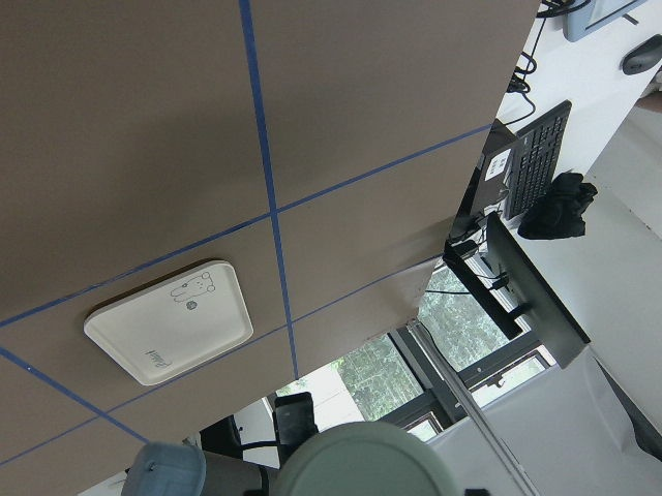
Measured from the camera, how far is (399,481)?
216 millimetres

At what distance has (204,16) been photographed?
0.414 metres

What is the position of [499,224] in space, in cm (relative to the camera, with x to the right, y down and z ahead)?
(35.0, -5.3, 100.2)

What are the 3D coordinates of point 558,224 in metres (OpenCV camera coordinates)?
(0.685, -0.076, 1.448)

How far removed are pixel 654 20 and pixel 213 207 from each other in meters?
1.003

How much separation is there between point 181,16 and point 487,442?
1287 mm

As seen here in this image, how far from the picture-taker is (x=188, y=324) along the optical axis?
81.4 cm

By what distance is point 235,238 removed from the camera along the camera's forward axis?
69.2 cm

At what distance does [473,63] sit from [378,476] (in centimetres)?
58.2

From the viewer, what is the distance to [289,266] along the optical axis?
83.0 centimetres

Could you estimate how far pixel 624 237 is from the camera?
2.203 meters

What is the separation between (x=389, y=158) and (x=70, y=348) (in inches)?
21.56

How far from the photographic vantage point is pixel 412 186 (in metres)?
0.824

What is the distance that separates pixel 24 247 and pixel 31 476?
730 millimetres

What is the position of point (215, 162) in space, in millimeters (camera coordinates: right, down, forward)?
(-134, -101, 556)

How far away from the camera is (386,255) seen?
99.3 centimetres

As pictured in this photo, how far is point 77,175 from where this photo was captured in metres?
0.478

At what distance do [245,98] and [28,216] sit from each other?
25.2cm

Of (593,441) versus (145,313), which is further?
(593,441)

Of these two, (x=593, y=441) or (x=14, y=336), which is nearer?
(x=14, y=336)

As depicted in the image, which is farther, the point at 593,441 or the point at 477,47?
the point at 593,441

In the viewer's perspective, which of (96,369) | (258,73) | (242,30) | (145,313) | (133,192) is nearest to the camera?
(242,30)

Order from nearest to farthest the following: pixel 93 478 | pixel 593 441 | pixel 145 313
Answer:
pixel 145 313
pixel 93 478
pixel 593 441
